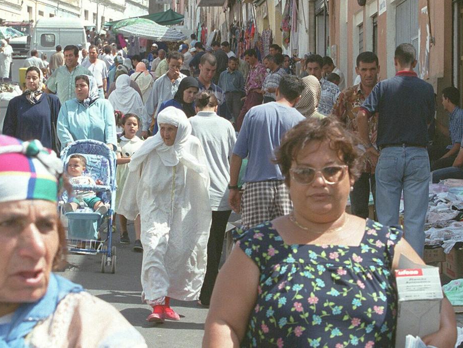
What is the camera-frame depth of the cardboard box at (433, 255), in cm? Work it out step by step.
Edges: (423, 255), (445, 255)
Real span across the line of sight ≈ 18.0 cm
Apparent span = 445 − 423 = 22 px
Focal length ≈ 990 px
Depth = focal length × real span / apparent span = 990 × 18.0 / 22 = 810.0 cm
